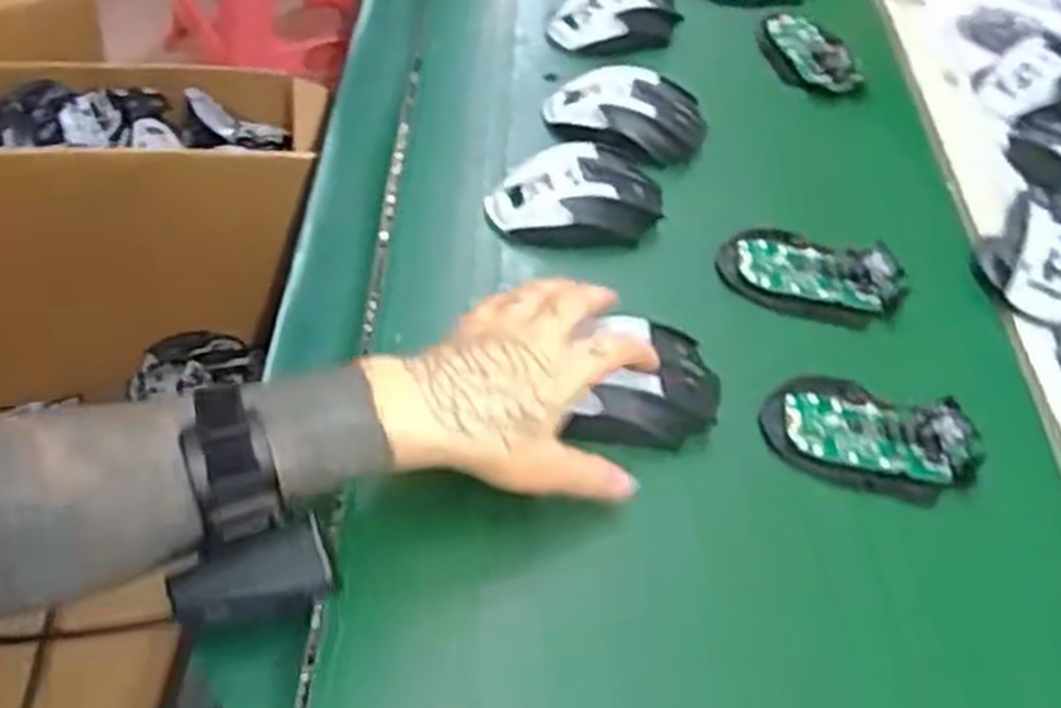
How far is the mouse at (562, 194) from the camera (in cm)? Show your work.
Endpoints: (484, 201), (662, 201)
Physical size ≈ 11.8 cm
Size in the image = 662 - 484 = 178 px
Focal length ≈ 1020 px
Depth = focal length × physical size / size in the image = 1020 × 11.8 / 178 = 67.6 cm
